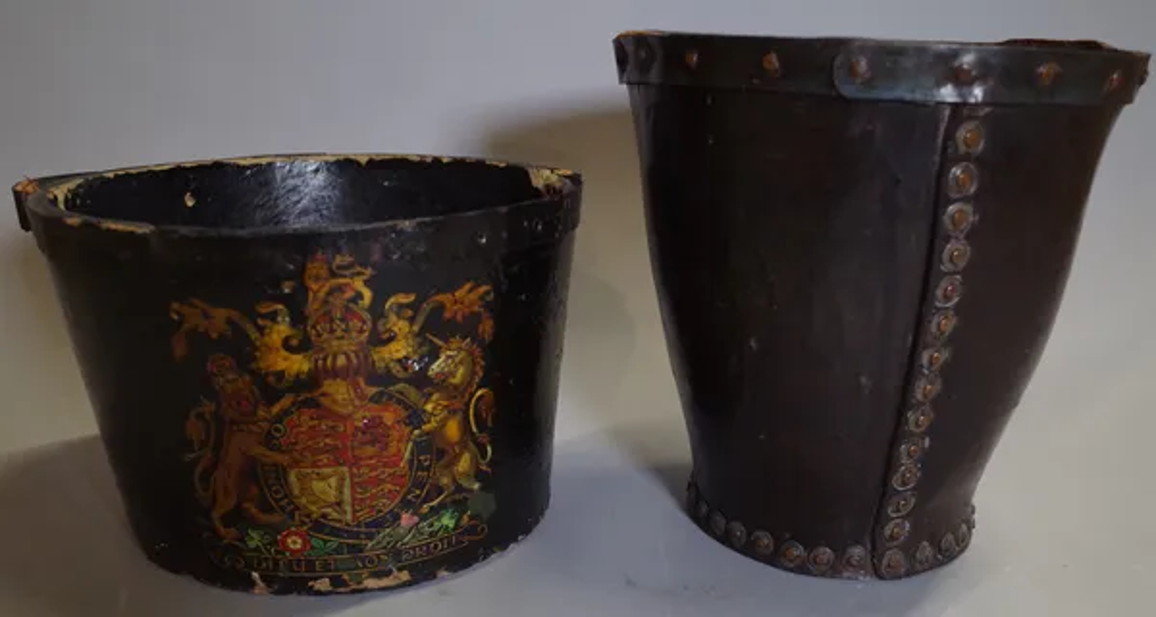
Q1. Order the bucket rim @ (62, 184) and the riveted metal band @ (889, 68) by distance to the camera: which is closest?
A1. The riveted metal band

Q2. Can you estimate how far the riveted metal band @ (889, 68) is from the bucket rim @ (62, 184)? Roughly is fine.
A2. 46 cm

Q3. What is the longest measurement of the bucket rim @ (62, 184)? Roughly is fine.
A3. 30 cm

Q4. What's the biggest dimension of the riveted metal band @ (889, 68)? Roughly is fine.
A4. 24 cm

